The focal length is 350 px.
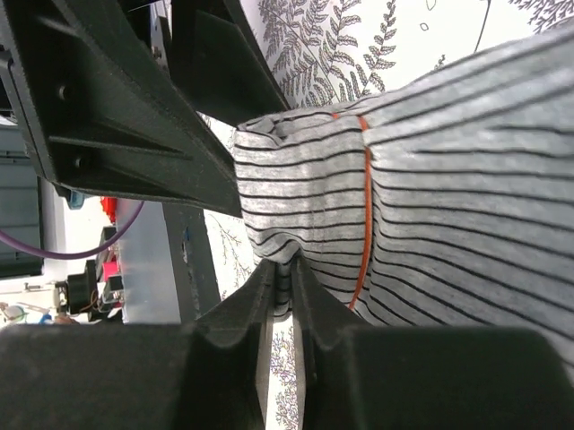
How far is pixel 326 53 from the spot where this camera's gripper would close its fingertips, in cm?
10.3

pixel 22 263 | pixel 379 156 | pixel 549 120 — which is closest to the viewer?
pixel 549 120

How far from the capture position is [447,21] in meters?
0.118

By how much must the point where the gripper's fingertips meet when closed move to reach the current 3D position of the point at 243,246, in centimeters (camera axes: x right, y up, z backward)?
(-3.0, -0.1, -10.3)

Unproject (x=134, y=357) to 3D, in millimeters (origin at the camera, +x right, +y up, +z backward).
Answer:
(-15, -13, -33)

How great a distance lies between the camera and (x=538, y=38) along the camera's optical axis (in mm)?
86

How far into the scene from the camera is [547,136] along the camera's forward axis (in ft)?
0.279

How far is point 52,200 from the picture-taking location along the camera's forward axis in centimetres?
204.7

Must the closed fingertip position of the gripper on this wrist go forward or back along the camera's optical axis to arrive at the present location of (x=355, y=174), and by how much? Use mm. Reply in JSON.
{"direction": "back", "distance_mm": 33}

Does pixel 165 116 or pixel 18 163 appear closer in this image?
pixel 165 116

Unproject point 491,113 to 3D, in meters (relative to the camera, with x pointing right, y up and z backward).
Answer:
(0.054, 0.028, -0.093)

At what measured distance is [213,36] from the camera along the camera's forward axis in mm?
165

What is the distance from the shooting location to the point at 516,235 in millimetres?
92

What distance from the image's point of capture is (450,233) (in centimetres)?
10.5

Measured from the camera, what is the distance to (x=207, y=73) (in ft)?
0.586

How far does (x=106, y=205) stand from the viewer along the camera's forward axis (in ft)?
2.416

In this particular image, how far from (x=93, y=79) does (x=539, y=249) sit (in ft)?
0.476

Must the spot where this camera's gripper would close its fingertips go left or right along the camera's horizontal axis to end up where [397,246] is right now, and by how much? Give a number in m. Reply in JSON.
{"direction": "right", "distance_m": 0.039}

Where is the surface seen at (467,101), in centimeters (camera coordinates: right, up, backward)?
(5.0, 3.2, -9.6)

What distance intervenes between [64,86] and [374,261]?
12.6 cm

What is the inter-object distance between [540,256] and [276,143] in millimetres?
83

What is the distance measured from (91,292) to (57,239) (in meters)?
1.413

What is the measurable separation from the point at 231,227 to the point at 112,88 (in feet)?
0.512

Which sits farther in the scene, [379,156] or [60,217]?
[60,217]

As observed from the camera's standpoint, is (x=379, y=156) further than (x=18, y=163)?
No

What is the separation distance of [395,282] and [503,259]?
3.7 centimetres

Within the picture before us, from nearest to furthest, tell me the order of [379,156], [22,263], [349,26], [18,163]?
[379,156]
[349,26]
[18,163]
[22,263]
